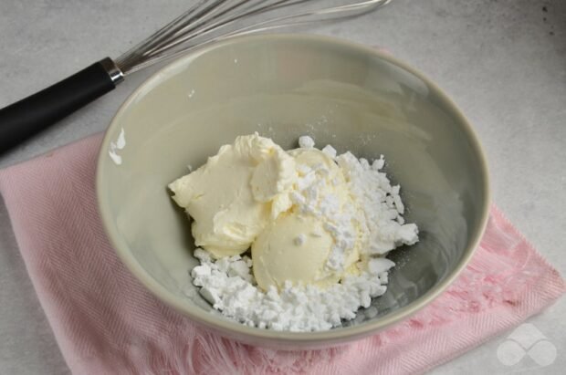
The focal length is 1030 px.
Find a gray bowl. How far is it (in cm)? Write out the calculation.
Position in the image: (283, 114)
Endpoints: (99, 155), (486, 171)
Size in pixels = sqrt((486 - 99)^2 + (171 - 155)^2) = 387 px
Actual size ≈ 21.9 cm
Depth = focal length * actual size / size in pixels = 1030 * 21.9 / 387 = 58.3 cm
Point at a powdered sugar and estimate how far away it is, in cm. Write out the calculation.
Position in the image: (353, 242)
Endpoints: (236, 320), (397, 185)
Size in pixels = sqrt((397 - 236)^2 + (320 - 185)^2) = 210 px
Actual size ≈ 11.4 cm
Depth = focal length * actual size / size in pixels = 1030 * 11.4 / 210 = 55.9 cm
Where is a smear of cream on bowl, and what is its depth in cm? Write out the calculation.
Position in the image: (118, 147)
Endpoints: (114, 163), (123, 128)
Size in pixels = sqrt((123 - 114)^2 + (163 - 128)^2) = 36 px
Actual size ≈ 2.0 cm
Depth = focal length * actual size / size in pixels = 1030 * 2.0 / 36 = 57.2 cm
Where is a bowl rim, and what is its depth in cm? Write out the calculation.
Position in the image: (285, 335)
Endpoints: (99, 203), (487, 217)
Size in pixels = sqrt((487 - 99)^2 + (217 - 203)^2) = 388 px
Actual size ≈ 18.8 cm
Depth = focal length * actual size / size in pixels = 1030 * 18.8 / 388 = 49.9 cm
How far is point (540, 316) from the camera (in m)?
0.589
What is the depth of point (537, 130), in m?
0.675
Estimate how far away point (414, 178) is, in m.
0.592
